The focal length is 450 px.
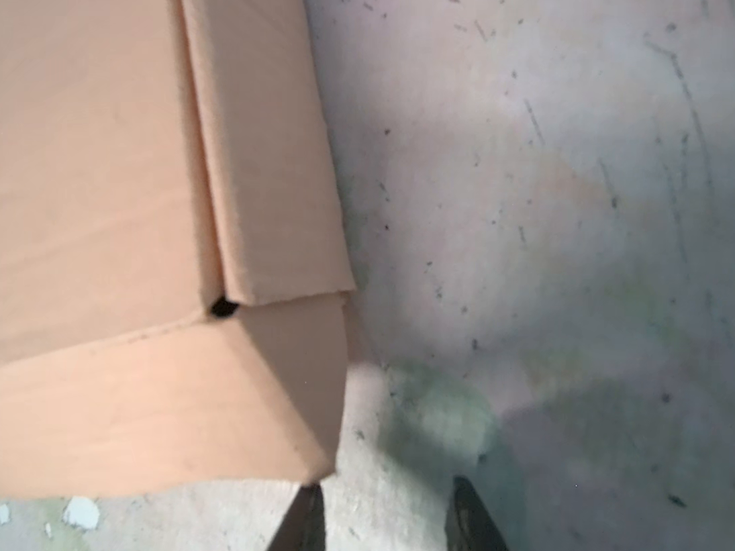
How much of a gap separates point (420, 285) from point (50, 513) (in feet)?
0.501

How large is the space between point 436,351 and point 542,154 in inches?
1.88

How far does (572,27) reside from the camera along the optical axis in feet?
0.302

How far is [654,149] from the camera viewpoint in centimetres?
8.8

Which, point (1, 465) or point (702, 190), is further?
point (1, 465)

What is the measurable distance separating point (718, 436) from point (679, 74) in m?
0.066

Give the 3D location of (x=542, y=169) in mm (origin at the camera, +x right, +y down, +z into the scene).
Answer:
(38, -22, 96)

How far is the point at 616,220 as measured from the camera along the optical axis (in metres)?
0.092

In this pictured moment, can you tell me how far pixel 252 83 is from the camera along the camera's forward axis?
0.084 metres

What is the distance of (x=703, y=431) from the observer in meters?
0.089

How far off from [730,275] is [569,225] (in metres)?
0.030

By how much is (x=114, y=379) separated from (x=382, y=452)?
2.44 inches

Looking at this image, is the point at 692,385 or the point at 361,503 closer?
the point at 692,385

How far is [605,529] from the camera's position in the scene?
0.096m

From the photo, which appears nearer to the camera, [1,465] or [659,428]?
[659,428]

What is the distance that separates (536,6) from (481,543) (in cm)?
9.9

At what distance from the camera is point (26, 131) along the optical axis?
9.2 cm

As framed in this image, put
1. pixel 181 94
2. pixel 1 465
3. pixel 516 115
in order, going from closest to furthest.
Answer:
pixel 181 94, pixel 516 115, pixel 1 465

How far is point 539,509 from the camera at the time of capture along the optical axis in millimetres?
101

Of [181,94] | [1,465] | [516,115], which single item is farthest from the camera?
[1,465]

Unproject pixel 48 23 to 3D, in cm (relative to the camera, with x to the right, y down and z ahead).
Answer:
(-6.4, -4.8, 9.0)

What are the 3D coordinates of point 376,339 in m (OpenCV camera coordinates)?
(0.003, 0.015, 0.113)

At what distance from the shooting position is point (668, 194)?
0.288ft
